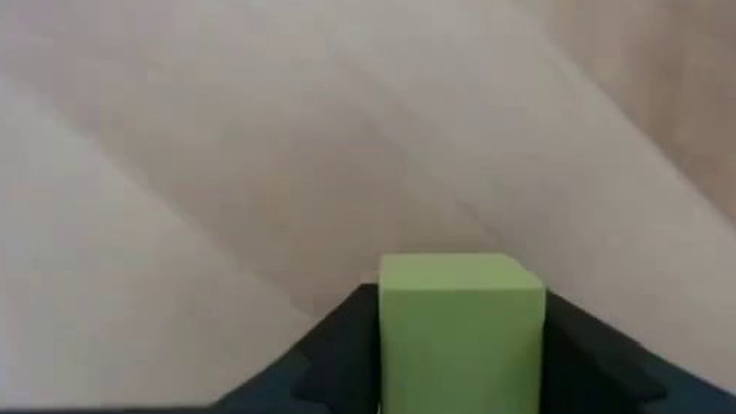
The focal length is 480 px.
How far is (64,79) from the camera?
0.377 ft

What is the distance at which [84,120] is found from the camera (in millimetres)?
116

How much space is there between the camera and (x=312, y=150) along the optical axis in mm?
117

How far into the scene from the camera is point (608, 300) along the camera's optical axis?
0.121 m

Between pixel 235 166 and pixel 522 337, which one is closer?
pixel 522 337

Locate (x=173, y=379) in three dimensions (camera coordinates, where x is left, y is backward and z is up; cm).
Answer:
(4.8, -12.0, -4.3)

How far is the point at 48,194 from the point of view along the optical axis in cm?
11.7

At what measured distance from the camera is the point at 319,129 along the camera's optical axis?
0.383 feet

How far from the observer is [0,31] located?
114 millimetres

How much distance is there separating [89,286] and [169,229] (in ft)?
0.076

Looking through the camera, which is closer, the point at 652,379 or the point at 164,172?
the point at 652,379

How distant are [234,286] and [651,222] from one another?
0.108 meters

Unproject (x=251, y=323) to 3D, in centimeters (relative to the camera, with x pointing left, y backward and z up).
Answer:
(2.8, -12.0, -2.9)

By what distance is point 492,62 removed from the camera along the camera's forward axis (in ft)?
0.383

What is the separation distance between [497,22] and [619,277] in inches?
2.86

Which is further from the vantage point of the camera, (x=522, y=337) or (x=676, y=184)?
(x=676, y=184)

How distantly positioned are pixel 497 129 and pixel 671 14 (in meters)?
0.054
